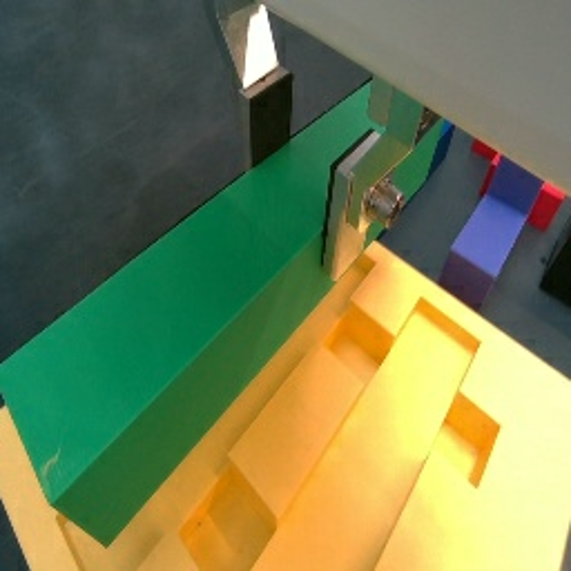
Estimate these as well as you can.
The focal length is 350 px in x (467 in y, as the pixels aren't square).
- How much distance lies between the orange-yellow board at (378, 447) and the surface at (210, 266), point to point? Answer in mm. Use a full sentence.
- As the crow flies, the orange-yellow board at (378, 447) to the surface at (210, 266) is 121 mm.
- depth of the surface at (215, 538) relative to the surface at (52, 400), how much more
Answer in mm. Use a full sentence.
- From the viewpoint, the surface at (215, 538) is farther than the surface at (52, 400) by approximately 81 mm.
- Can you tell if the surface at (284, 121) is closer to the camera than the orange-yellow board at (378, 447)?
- yes
